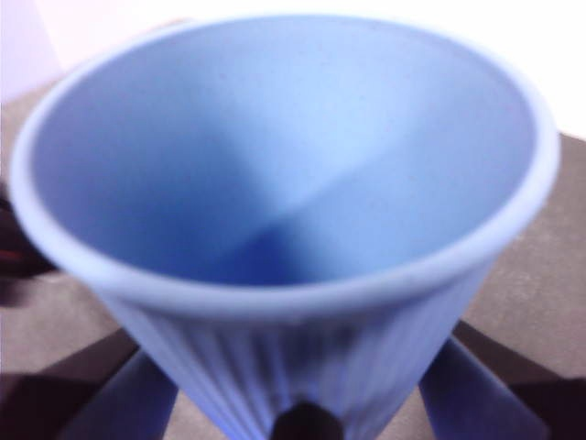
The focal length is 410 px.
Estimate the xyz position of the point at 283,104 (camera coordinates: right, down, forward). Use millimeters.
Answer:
(-4, -30, 109)

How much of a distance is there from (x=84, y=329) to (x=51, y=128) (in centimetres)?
42.8

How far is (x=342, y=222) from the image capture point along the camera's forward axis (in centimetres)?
12.4

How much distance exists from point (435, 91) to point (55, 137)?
7.5 centimetres

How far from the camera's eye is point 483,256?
0.161ft

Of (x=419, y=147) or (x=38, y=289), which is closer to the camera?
(x=419, y=147)

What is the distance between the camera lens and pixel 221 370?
0.203ft

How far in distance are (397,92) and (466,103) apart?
0.019 meters

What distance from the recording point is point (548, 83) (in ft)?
2.089

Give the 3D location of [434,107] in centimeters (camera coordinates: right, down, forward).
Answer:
(2.9, -2.4, 9.1)

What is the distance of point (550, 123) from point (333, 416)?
0.061 meters

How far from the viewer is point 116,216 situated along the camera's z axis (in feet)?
0.283

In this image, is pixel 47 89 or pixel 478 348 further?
pixel 47 89

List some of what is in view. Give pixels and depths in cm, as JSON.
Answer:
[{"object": "blue ribbed cup", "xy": [285, 183], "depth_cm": 12.2}]

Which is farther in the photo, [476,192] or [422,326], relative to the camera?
[476,192]

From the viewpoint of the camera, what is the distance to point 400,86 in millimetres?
96

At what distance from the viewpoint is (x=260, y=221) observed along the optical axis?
127mm

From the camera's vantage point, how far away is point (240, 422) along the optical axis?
0.214ft
